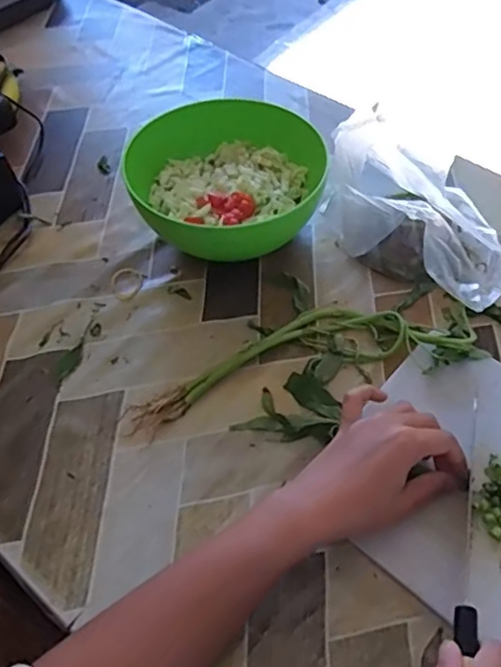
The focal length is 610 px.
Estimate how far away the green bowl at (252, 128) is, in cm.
59.9
